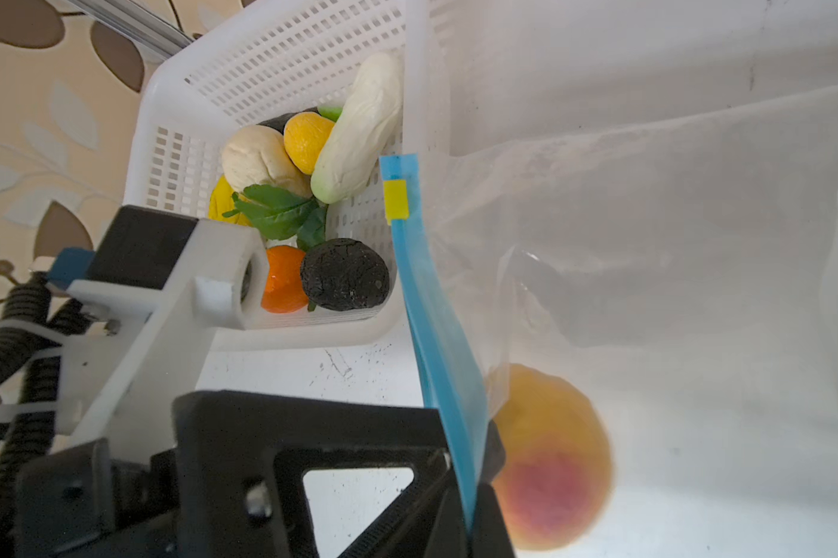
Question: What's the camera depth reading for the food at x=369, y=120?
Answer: Maybe 33.6 cm.

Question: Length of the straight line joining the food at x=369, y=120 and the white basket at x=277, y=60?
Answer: 9.5 cm

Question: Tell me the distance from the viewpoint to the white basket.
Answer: It's about 34.2 cm away.

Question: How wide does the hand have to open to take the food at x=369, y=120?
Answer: Around 4.3 cm, I'd say.

